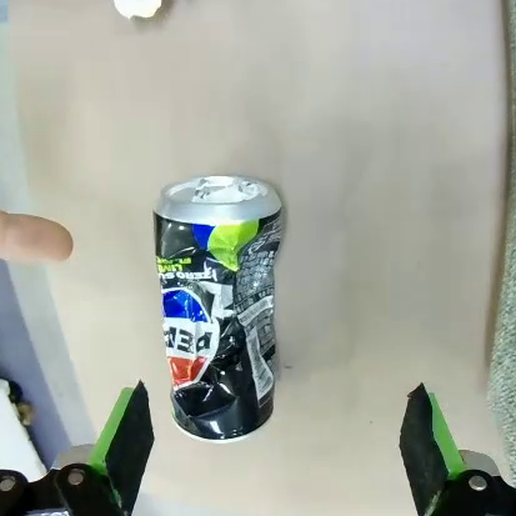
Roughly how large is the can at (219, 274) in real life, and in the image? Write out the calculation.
True span ≈ 11.8 cm
Opposite edges: (219, 176), (219, 441)
Apparent span = 441 - 176 = 265 px
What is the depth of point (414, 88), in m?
0.16
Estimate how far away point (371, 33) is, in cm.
16.0
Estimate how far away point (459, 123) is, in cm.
16.5
